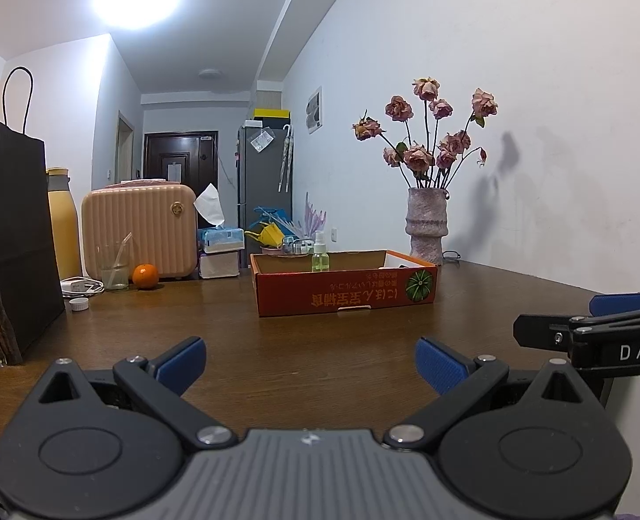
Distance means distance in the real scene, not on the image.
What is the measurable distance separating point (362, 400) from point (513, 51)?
105.1cm

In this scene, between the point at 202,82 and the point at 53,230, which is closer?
the point at 53,230

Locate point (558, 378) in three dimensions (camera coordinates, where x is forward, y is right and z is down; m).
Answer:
(0.074, 0.072, 0.035)

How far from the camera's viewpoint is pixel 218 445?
0.055 m

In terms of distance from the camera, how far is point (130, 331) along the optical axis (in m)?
0.420

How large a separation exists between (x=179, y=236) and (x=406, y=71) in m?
1.237

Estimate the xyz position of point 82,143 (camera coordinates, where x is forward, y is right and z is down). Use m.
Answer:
(2.219, -2.090, -1.029)

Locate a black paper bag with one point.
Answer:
(3, 237)

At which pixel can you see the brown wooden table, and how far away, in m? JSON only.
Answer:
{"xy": [296, 343], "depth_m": 0.412}

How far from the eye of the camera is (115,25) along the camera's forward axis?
2.006 metres

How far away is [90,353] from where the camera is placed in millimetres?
332

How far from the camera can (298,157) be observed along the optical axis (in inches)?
122.66

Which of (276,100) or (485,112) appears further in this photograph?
(276,100)

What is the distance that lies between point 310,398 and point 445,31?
134.9 cm

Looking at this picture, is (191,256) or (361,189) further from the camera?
(361,189)

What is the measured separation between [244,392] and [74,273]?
0.683 m

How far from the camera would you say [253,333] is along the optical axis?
447mm

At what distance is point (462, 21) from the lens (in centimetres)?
89.8

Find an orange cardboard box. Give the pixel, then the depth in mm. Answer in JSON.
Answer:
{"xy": [344, 293], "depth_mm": 534}

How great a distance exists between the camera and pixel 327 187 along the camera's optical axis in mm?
2402

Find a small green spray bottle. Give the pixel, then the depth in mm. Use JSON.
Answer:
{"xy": [319, 253], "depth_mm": 594}
